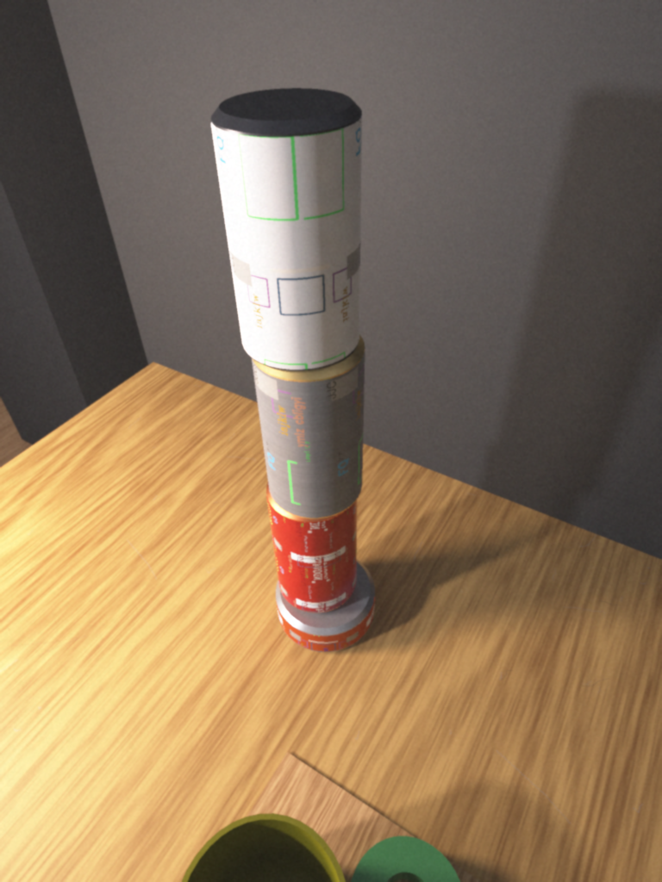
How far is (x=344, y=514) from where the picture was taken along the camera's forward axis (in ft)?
1.35

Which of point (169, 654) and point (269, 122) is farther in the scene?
point (169, 654)

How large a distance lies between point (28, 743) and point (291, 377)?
358 millimetres

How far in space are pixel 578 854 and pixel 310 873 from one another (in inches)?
6.92

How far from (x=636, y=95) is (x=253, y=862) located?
540 mm

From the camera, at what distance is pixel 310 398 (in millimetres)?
324

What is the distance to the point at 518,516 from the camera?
0.60m

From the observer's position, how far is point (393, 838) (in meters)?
0.38

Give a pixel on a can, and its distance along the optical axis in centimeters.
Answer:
(293, 222), 25.6 centimeters

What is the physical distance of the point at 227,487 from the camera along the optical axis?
639mm

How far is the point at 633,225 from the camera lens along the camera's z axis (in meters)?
0.40

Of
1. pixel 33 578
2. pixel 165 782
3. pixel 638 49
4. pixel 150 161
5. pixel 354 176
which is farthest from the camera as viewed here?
pixel 150 161

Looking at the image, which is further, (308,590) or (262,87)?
(262,87)

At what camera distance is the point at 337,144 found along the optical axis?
0.24 metres

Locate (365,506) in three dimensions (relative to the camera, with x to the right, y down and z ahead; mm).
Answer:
(36, 68, 614)

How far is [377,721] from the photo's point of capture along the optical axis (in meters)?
0.45

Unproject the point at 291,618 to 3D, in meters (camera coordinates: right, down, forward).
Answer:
(-0.032, 0.145, 0.480)

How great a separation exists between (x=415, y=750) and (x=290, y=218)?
381 mm
